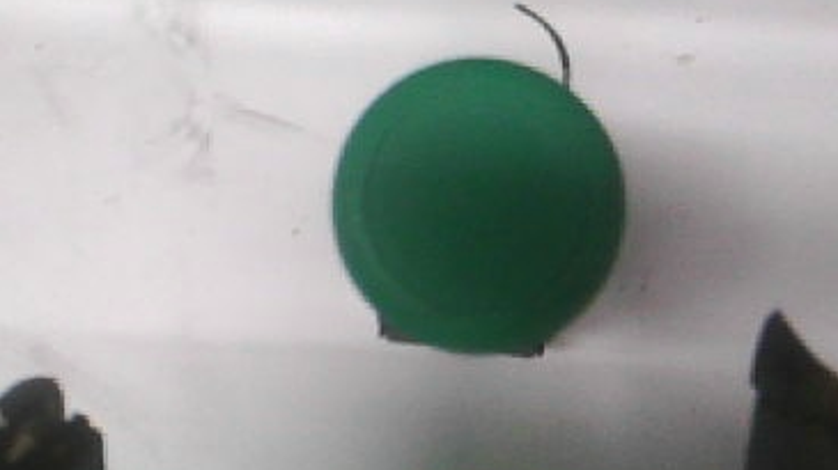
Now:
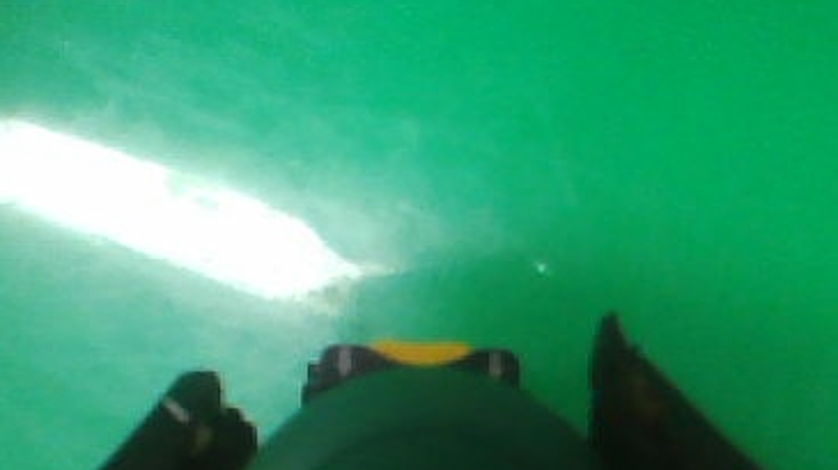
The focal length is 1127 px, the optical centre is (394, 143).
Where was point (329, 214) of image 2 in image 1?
out of view
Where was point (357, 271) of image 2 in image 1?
out of view
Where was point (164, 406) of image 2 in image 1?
on the gripper
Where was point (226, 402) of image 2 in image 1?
on the gripper
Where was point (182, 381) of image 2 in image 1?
on the gripper
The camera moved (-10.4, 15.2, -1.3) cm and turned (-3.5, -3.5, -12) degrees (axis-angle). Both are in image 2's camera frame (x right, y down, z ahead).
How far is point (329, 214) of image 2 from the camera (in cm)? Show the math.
Same point in image 1: out of view, so can't triangulate
Depth by eye ≈ 21.1 cm
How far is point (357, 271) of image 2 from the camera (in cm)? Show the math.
Same point in image 1: out of view, so can't triangulate
Depth by eye ≈ 21.0 cm
